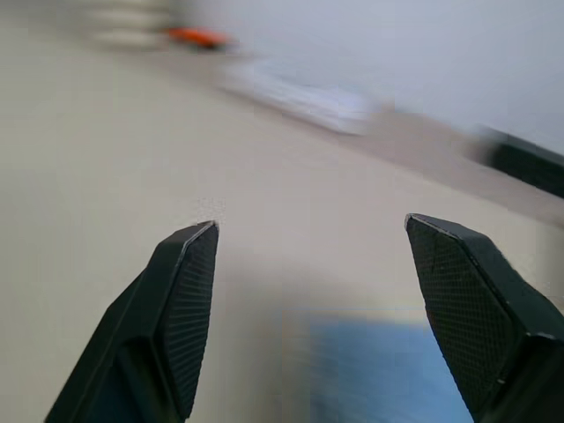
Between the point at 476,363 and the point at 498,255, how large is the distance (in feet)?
0.072

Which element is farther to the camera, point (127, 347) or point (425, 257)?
point (425, 257)

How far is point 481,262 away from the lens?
0.224ft

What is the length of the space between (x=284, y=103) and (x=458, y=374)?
401mm

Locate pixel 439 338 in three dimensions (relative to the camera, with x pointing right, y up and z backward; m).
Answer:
(0.038, -0.030, -0.082)

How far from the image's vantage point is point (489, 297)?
0.063 m

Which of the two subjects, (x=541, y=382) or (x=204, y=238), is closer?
(x=541, y=382)

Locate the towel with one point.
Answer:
(379, 370)

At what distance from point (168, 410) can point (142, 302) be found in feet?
0.071

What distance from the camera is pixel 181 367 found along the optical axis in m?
0.067

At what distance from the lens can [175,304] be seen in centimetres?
6.5

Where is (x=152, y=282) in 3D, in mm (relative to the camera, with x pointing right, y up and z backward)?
(-24, -14, -67)

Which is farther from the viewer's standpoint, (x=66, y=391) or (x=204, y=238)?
(x=204, y=238)

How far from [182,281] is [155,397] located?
21 millimetres

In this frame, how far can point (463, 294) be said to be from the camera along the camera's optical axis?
71mm

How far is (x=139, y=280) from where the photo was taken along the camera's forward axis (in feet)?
0.223

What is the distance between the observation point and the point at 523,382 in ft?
0.192

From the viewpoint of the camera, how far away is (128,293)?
0.216ft
